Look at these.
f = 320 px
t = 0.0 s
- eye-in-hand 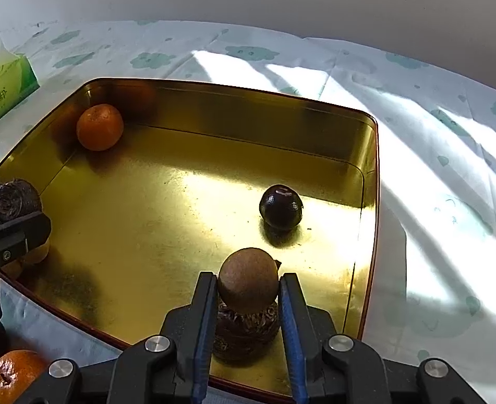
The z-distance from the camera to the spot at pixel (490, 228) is 192 millimetres.
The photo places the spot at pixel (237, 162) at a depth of 237 millimetres.
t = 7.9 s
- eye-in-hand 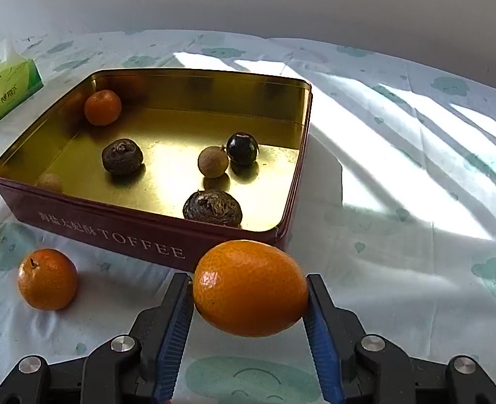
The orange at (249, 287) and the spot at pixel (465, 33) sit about 632 millimetres from each other.
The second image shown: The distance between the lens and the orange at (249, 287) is 98 millimetres.
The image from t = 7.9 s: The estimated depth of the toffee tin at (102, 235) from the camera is 195 millimetres.
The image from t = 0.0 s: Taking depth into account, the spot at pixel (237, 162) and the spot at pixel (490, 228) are 202 millimetres apart.
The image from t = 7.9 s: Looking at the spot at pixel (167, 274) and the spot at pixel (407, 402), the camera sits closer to the spot at pixel (407, 402).
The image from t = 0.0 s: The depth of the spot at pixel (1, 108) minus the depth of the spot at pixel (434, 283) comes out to 134 millimetres.
